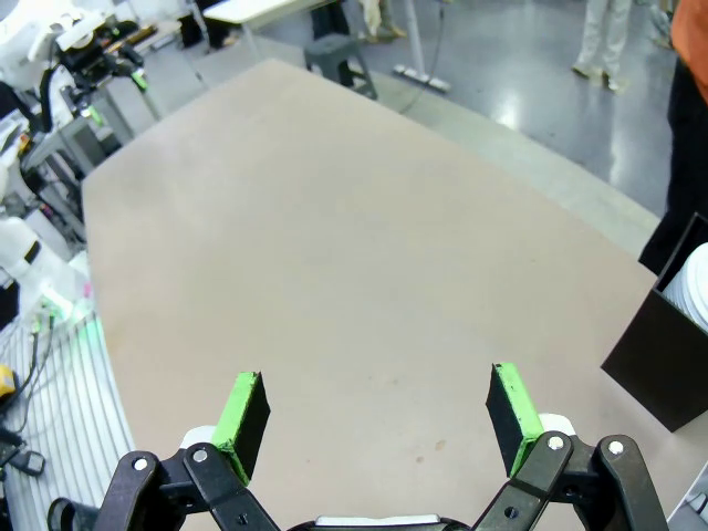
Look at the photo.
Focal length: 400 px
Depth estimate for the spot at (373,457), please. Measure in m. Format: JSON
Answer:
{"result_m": 0.351}
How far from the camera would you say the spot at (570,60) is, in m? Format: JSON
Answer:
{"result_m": 2.336}
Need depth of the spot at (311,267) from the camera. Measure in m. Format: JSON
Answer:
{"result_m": 0.501}
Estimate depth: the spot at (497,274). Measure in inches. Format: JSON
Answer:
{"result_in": 17.1}
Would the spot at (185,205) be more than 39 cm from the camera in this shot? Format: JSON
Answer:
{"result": true}
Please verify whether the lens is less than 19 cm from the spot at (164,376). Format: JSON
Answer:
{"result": false}
